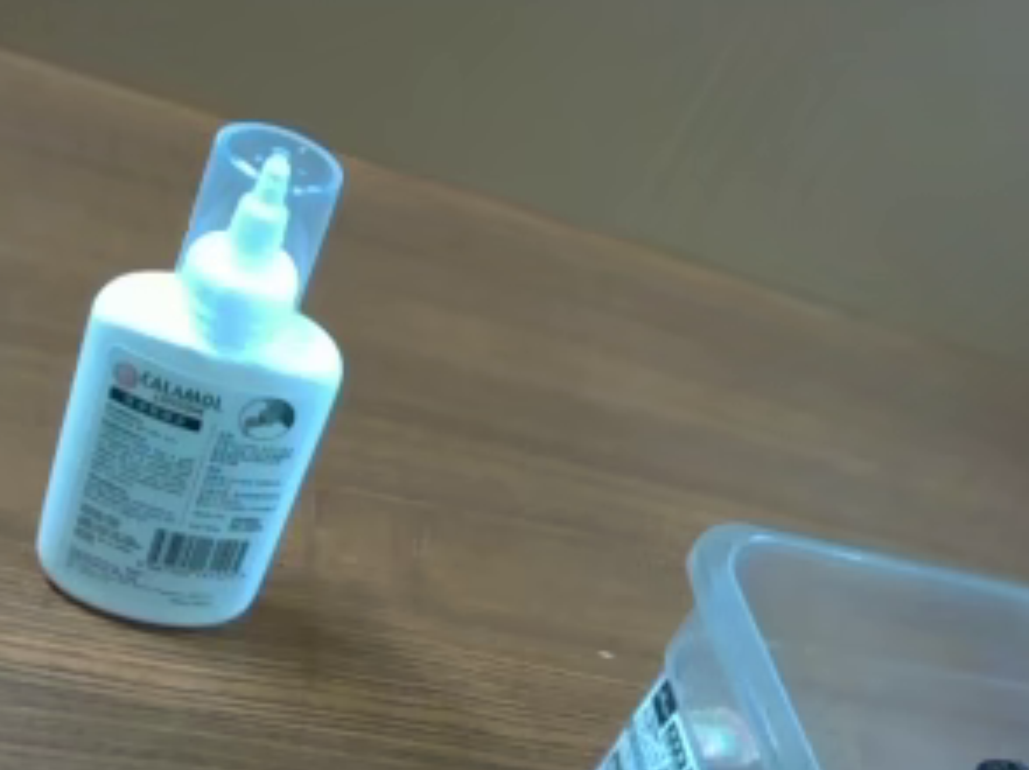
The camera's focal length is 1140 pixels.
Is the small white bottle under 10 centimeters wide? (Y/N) Y.
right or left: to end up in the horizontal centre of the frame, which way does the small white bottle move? right
